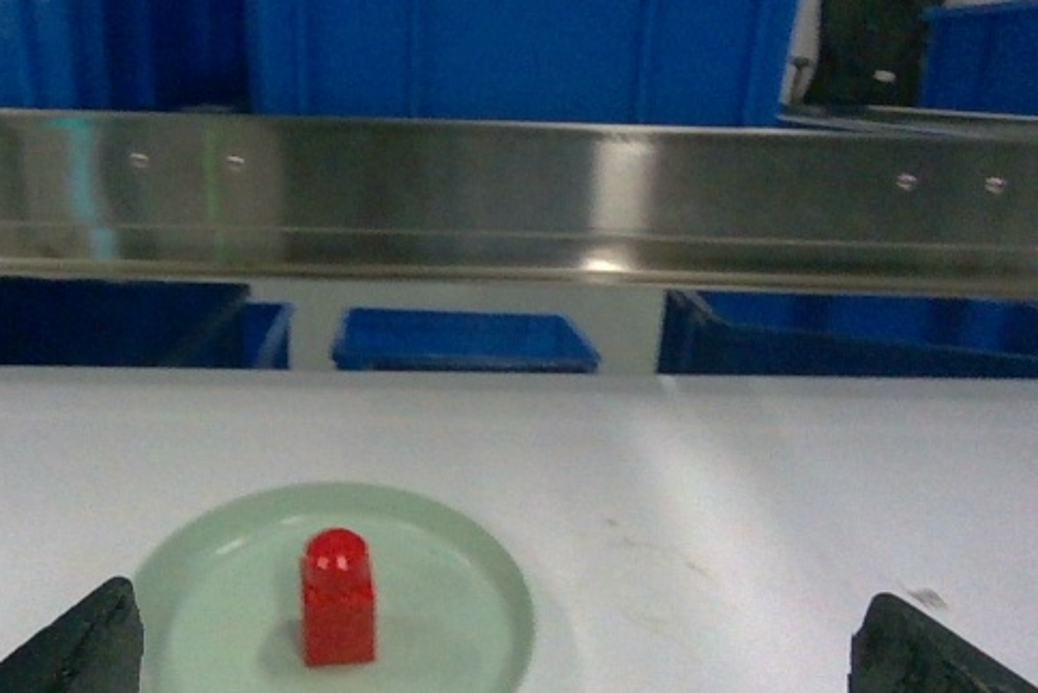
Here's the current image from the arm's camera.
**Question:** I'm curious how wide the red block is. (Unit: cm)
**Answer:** 3.0 cm

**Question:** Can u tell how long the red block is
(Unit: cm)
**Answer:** 5.9 cm

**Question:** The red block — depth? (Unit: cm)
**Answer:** 34.1 cm

